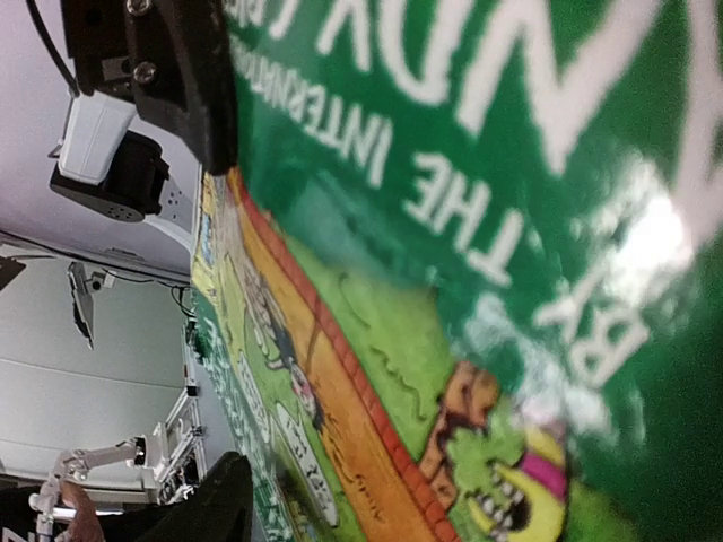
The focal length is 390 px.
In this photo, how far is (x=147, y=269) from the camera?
856 millimetres

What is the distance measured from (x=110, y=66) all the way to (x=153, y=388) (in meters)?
2.074

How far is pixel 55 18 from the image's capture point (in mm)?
409

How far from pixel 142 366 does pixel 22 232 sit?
3.952ft

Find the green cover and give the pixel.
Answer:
[453, 282]

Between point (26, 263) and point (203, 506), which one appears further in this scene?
point (26, 263)

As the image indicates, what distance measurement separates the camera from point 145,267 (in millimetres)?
855

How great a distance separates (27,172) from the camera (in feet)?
1.925

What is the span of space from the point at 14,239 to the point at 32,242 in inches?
1.87

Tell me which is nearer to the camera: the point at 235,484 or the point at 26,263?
the point at 235,484

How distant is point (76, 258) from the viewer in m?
0.751

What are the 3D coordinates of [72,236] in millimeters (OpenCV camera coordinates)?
(-648, -81, 738)

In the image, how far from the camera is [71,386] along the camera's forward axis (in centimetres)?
156.6

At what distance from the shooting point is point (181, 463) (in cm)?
93.0

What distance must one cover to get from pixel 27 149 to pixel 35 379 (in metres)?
1.509

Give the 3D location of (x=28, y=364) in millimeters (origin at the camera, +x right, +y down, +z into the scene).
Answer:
(-1560, 444, 1384)

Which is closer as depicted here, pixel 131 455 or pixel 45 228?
pixel 45 228

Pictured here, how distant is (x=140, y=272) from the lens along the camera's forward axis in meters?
0.852
